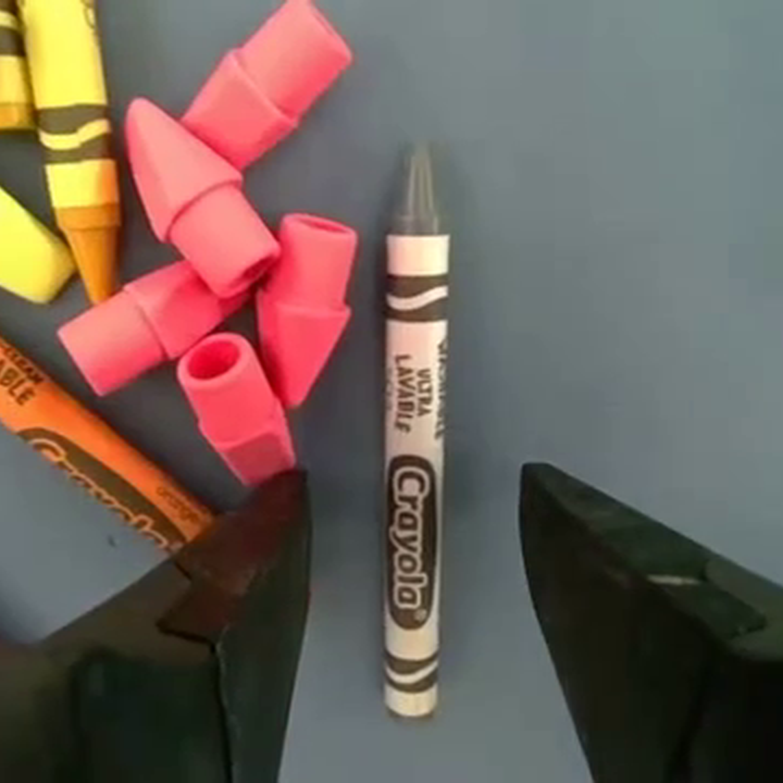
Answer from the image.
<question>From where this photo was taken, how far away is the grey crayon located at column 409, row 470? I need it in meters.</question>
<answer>0.102 m</answer>
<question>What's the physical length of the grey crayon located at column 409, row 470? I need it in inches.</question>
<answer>3.4 in</answer>
